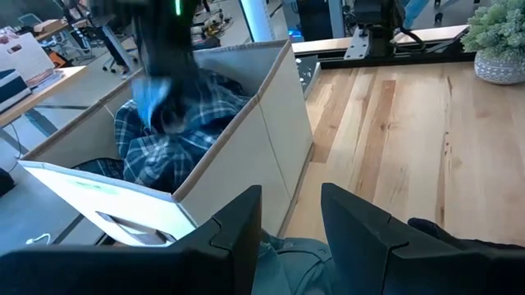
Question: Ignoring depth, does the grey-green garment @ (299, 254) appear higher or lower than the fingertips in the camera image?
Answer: lower

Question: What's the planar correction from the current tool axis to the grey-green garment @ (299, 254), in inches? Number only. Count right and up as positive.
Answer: [1.0, -5.6]

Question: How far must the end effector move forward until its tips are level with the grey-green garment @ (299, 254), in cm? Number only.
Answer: 12.8

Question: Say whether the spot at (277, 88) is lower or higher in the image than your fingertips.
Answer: higher

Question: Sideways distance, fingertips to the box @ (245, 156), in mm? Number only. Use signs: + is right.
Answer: -32

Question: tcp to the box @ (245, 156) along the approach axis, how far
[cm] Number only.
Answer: 17.9

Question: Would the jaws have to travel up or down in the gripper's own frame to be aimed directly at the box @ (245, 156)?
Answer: down

